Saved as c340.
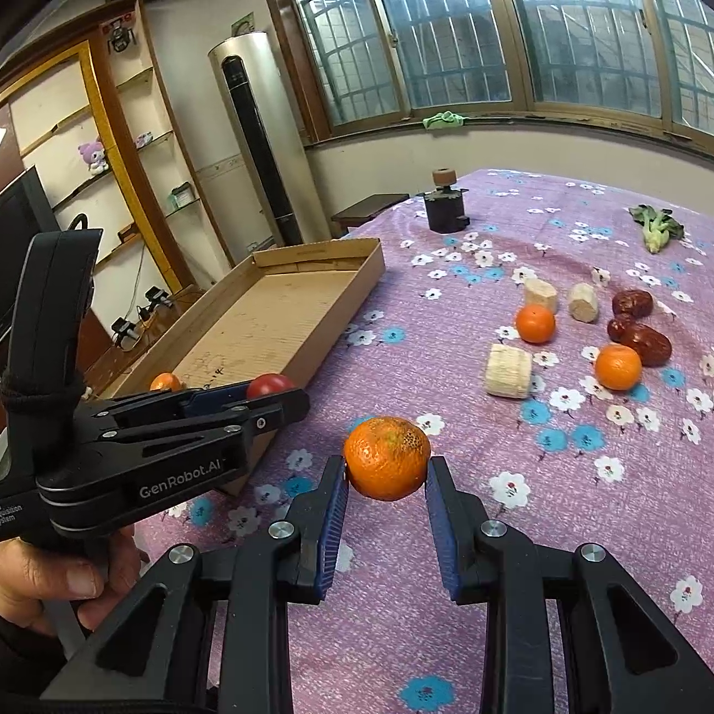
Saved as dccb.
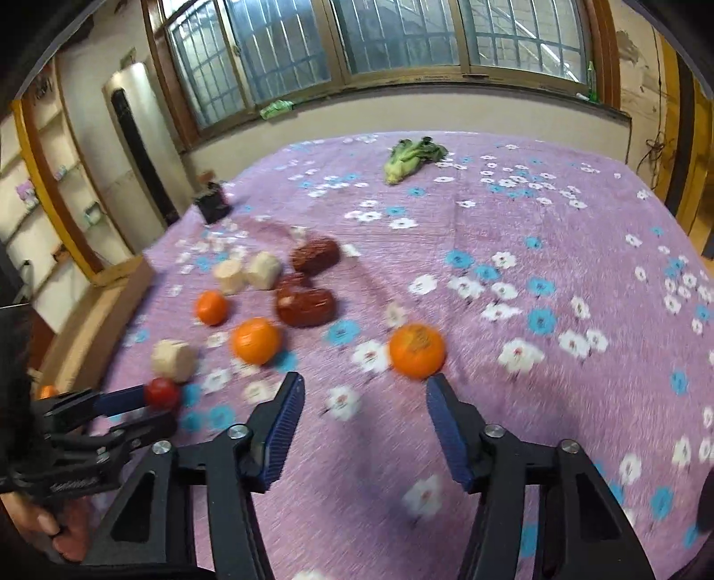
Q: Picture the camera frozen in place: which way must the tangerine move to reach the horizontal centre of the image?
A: Right.
